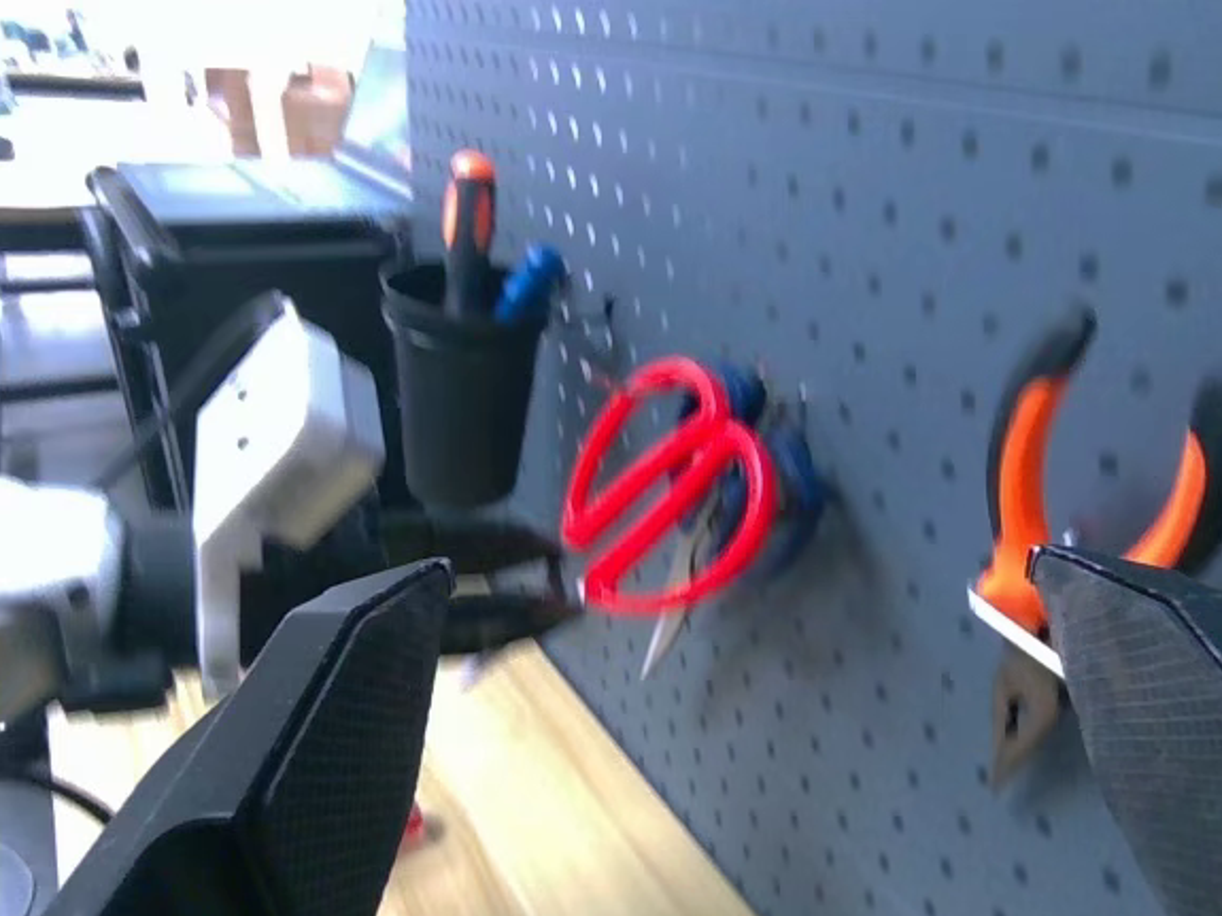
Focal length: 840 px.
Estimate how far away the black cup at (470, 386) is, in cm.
41.4
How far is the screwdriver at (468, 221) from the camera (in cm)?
39.0
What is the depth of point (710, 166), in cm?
32.9
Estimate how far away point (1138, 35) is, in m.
0.195
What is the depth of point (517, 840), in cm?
45.3
